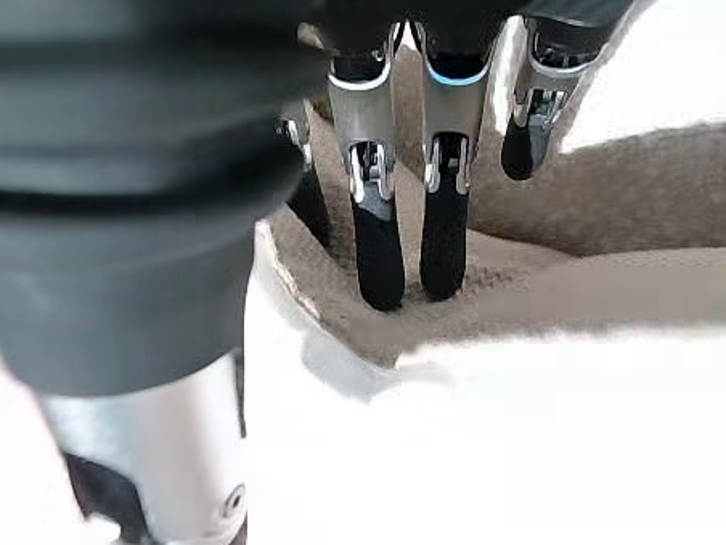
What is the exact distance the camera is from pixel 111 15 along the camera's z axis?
0.044 m

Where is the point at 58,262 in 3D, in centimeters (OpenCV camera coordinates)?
(-3.0, -0.1, 5.2)

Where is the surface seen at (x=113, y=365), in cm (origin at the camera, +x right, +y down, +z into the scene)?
(-3.0, 1.1, 6.0)

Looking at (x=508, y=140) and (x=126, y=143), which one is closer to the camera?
(x=126, y=143)

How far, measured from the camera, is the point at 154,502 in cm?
7.1

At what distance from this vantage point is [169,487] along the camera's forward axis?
7.1 cm

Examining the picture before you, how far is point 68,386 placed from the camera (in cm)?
6.0

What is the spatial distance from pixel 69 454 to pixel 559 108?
0.415 feet

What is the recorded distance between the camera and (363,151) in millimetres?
129

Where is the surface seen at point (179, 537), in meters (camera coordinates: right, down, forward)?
(-0.028, 0.040, 0.075)

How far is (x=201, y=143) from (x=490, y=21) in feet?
0.177

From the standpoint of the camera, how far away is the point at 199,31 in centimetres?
5.0

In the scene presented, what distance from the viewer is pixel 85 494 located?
0.226 ft

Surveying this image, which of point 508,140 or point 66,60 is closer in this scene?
point 66,60

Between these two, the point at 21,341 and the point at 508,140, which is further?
the point at 508,140

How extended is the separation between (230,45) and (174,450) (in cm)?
5.2

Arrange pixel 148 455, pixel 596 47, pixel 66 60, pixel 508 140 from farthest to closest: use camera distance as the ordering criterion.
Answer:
pixel 508 140
pixel 596 47
pixel 148 455
pixel 66 60

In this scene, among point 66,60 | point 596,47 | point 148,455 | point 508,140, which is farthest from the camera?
point 508,140

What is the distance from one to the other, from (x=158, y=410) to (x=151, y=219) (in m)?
0.027

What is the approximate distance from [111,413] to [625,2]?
0.304 ft

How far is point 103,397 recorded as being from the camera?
62mm

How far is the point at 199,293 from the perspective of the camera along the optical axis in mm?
61
